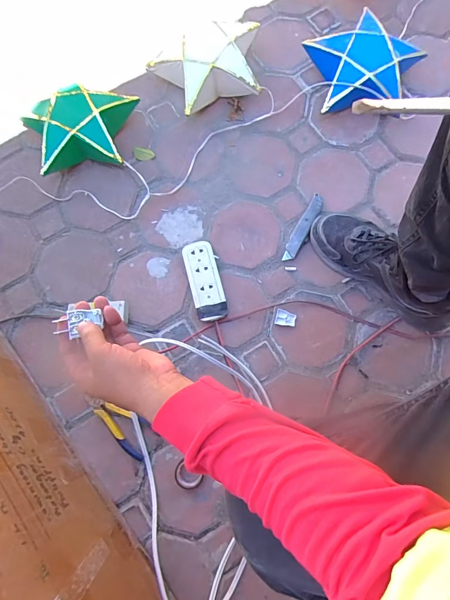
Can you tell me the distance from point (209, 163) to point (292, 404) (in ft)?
1.73

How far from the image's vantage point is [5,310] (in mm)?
684

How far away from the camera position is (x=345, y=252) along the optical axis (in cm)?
65.8

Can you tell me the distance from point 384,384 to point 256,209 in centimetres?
42.8

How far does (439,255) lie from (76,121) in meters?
0.69

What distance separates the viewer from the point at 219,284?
2.215ft

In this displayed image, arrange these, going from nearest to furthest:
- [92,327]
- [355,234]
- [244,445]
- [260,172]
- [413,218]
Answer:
[244,445]
[92,327]
[413,218]
[355,234]
[260,172]

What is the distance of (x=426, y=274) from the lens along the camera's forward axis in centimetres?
53.1

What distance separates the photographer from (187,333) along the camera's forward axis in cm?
66.8

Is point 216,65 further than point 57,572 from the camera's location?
Yes

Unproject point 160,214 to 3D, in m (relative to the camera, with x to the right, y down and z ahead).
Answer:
(-0.135, -0.179, 0.733)

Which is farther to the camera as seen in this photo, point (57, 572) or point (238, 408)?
point (57, 572)

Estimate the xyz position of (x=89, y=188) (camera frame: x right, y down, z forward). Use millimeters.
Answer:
(-285, -234, 739)

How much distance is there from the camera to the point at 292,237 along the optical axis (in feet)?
2.32

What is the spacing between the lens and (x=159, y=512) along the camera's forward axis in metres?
0.61

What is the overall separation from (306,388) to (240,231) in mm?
337

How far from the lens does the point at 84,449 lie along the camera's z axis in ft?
2.06

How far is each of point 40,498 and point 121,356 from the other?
0.27 meters

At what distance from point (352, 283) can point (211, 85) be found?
1.673 ft

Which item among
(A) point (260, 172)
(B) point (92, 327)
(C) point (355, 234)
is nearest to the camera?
(B) point (92, 327)

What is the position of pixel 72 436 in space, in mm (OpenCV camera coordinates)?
(-275, 246, 633)

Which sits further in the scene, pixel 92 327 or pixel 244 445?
pixel 92 327

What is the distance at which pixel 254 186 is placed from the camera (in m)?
0.75
